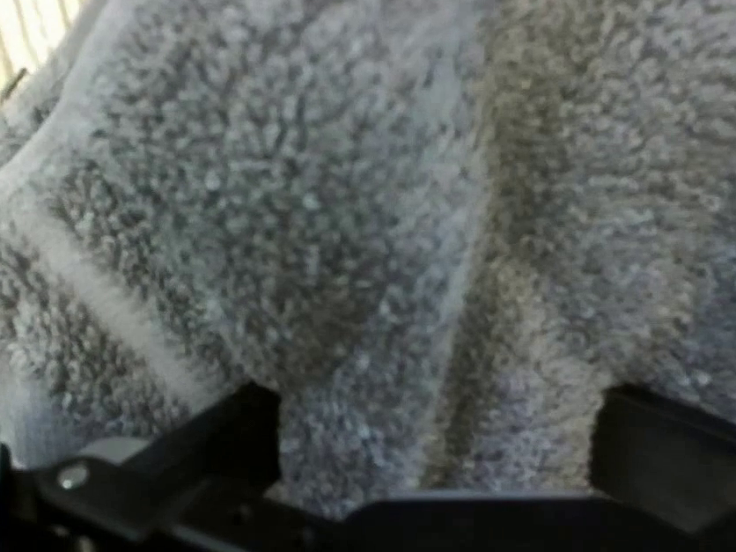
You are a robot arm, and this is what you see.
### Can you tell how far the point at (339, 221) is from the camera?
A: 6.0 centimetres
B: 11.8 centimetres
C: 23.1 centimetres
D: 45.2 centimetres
B

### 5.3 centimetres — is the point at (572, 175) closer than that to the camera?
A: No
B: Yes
A

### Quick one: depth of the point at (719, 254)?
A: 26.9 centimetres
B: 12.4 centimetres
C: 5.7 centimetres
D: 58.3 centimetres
B

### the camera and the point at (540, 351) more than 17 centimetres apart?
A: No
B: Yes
A

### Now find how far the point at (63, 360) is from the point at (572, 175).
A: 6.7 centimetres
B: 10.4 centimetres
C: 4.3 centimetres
B

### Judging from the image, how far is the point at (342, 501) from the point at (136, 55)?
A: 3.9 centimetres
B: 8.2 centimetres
B

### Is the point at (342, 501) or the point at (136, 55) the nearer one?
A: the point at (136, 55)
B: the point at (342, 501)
B

